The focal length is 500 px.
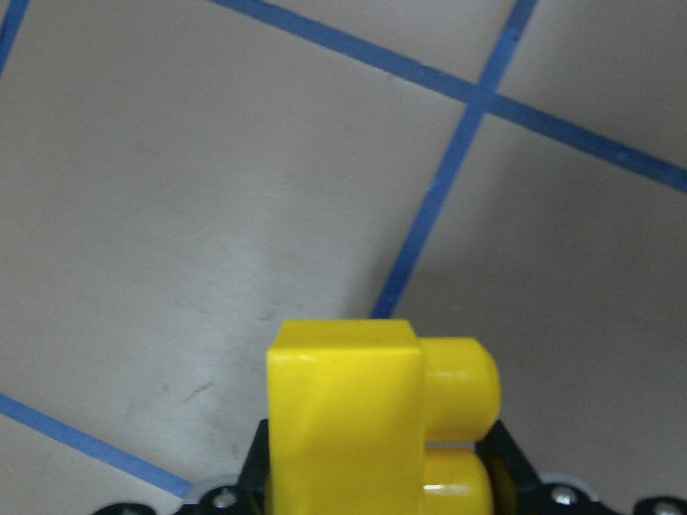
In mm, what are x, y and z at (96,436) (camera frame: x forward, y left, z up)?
(253, 127, -90)

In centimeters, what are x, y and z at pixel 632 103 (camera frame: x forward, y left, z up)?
(22.1, -12.8, 7.0)

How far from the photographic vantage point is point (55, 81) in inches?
9.52

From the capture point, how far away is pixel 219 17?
233 millimetres

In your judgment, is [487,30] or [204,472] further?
[204,472]

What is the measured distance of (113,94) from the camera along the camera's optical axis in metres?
0.240

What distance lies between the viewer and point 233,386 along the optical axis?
24.5 cm

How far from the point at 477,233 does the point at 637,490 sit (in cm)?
14.3

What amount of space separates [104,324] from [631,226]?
0.838 ft

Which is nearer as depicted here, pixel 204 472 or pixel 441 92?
pixel 441 92

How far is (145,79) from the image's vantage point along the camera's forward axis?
238 millimetres

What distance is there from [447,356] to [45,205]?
213mm

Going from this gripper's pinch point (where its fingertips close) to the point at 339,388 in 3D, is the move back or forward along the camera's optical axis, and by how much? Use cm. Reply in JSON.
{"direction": "back", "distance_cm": 2.7}

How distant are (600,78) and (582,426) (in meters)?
0.160

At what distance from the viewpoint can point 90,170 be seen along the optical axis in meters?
0.244

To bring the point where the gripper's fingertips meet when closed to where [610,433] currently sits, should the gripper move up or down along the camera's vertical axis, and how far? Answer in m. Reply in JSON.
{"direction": "down", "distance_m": 0.024}

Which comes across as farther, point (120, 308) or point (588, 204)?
point (120, 308)

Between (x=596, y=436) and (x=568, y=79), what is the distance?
16.5cm

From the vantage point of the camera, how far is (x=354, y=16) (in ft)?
0.752

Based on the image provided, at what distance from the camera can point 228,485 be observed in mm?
114

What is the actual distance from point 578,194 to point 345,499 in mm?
169

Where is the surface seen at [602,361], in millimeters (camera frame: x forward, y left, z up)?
(231, -119, -47)

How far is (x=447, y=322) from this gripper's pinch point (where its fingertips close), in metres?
0.087

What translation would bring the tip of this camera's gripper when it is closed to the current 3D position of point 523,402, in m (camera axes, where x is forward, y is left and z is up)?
(0.075, -0.071, -0.010)

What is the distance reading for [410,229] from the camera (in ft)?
0.765
